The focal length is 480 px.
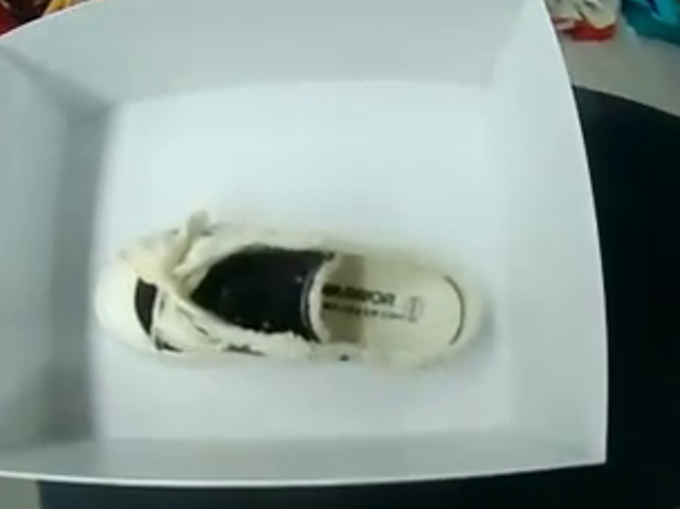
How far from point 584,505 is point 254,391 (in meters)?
0.280

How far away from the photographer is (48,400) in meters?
0.324

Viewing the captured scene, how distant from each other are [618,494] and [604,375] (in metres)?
0.203

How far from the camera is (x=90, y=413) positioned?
325 millimetres

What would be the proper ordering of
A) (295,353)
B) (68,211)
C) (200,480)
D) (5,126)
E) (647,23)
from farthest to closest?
(647,23)
(68,211)
(5,126)
(295,353)
(200,480)

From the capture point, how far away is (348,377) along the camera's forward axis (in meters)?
0.331

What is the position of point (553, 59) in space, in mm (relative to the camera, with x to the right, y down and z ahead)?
(122, -124, 247)

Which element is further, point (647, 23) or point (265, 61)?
point (647, 23)

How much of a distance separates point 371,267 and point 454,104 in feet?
0.550

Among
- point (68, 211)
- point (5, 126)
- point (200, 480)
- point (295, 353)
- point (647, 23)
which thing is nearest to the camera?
point (200, 480)

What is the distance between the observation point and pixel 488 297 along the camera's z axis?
345 mm

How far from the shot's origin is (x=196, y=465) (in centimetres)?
22.5

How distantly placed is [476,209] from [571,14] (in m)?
1.295

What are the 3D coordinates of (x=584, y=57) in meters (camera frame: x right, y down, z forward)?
(0.787, -0.713, 1.349)

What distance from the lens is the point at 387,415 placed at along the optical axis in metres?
0.325

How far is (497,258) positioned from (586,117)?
0.177 m

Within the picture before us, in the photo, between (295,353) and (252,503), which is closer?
(295,353)

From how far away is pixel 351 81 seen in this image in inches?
15.24

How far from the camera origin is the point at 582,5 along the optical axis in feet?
4.004

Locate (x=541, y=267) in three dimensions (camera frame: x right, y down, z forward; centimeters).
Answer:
(12.6, 0.4, 28.0)

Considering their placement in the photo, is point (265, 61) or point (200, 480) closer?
point (200, 480)

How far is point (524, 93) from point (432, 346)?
188 mm

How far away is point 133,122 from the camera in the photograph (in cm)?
38.2
